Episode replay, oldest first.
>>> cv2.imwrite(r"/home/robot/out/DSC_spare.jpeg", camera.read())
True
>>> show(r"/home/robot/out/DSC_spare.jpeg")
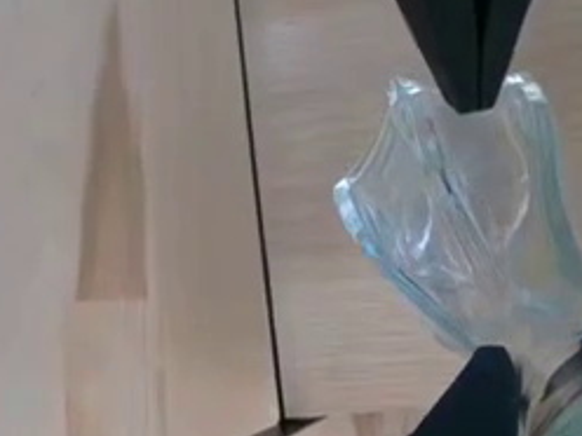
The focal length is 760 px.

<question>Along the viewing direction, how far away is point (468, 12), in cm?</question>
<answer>14.7 cm</answer>
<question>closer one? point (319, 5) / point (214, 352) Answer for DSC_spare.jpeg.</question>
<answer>point (319, 5)</answer>
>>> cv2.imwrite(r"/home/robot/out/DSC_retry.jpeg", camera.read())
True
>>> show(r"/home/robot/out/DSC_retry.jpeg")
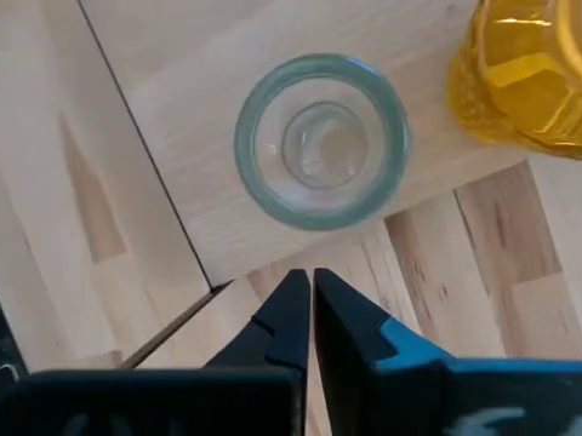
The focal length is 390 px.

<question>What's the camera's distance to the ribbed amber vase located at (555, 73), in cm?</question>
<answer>11.0 cm</answer>
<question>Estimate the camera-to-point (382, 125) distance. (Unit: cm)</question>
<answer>19.9 cm</answer>
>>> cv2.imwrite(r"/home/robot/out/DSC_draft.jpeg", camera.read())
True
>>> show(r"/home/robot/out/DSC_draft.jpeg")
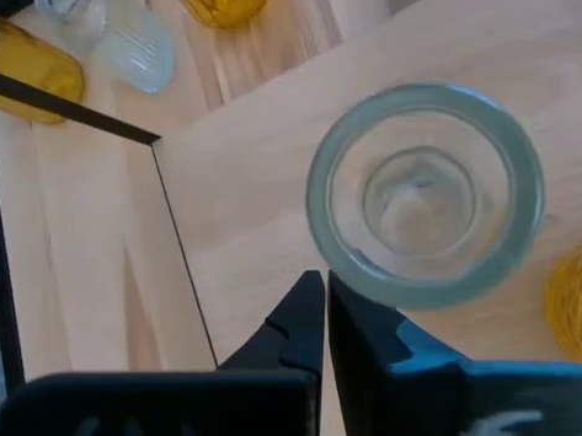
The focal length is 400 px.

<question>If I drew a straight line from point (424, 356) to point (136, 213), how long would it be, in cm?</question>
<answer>26.8 cm</answer>
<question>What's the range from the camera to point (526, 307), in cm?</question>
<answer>16.9 cm</answer>
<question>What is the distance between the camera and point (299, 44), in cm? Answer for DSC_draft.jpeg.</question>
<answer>26.0 cm</answer>
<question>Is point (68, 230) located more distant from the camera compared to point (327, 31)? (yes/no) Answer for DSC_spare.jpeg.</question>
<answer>yes</answer>
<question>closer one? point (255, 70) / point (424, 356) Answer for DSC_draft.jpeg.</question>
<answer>point (424, 356)</answer>
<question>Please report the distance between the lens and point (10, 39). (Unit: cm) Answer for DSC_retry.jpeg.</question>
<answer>27.9 cm</answer>
